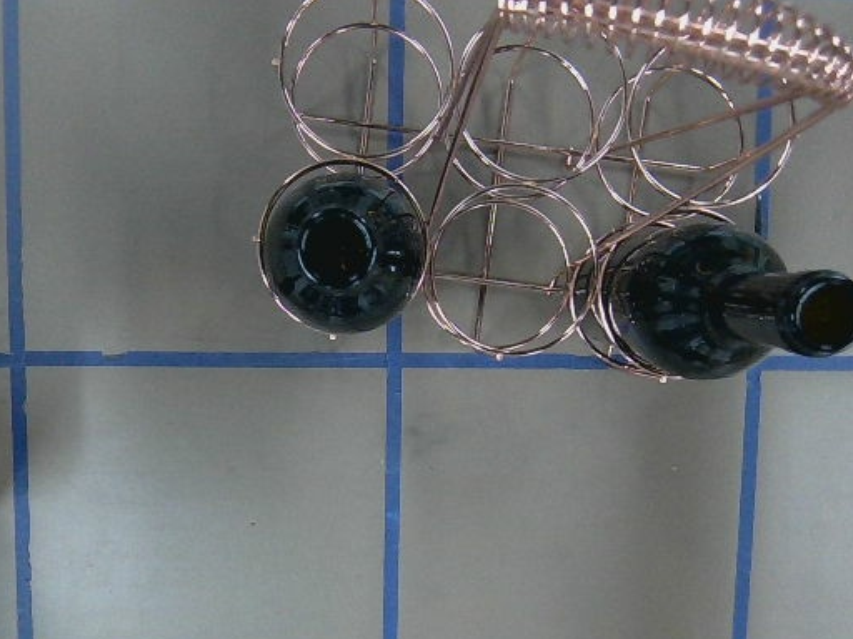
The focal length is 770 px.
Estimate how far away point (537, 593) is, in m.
0.52
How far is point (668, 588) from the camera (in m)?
0.52
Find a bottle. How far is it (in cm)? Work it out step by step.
Location: (698, 297)
Edges: (722, 226), (744, 367)
Size in pixels = sqrt((744 - 722)**2 + (367 - 226)**2) = 143 px
Physical size ~ 6.3 cm
Distance = focal length * physical size / size in pixels = 770 * 6.3 / 143 = 33.9 cm
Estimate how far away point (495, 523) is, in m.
0.51
